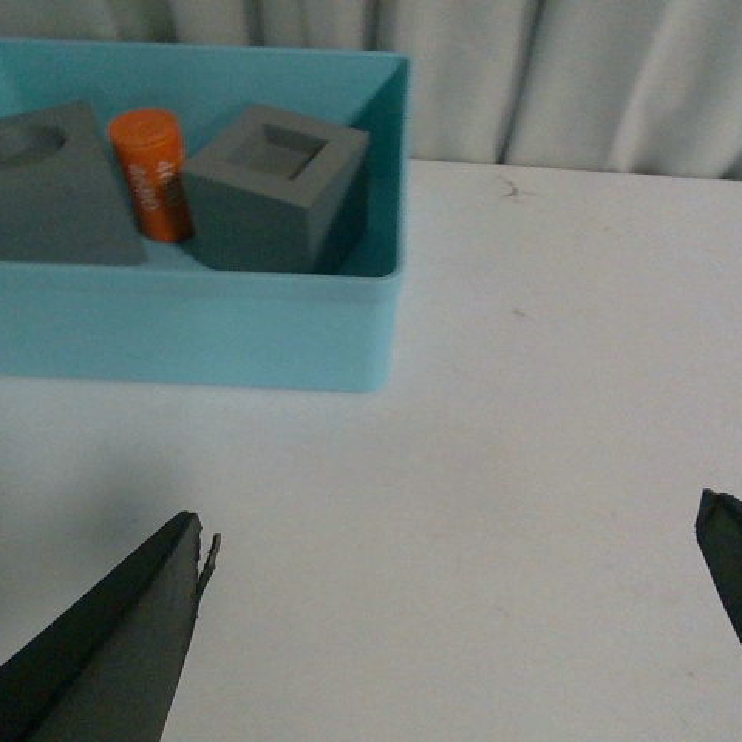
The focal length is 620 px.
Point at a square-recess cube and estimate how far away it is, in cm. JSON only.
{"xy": [277, 186], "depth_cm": 36.3}
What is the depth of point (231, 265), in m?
0.41
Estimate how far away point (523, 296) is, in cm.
43.4
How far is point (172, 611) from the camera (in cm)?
8.7
